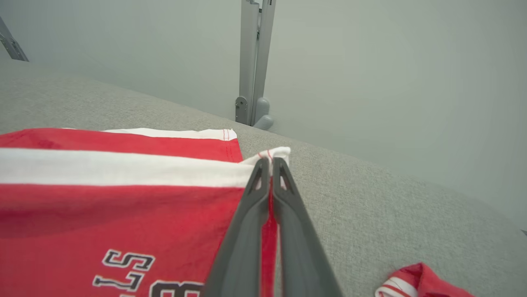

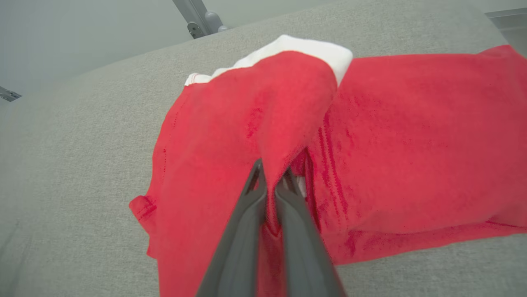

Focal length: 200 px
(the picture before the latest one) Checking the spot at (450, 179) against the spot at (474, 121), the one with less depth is the spot at (474, 121).
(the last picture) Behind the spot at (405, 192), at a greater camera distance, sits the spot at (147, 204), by 45 mm.
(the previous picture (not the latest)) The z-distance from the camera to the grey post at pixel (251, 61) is 524 mm.
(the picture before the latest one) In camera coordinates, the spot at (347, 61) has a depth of 457 mm.
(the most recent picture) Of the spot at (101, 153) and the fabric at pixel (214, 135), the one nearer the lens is the fabric at pixel (214, 135).
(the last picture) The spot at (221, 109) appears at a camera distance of 134 mm.
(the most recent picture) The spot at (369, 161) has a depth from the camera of 148 mm.
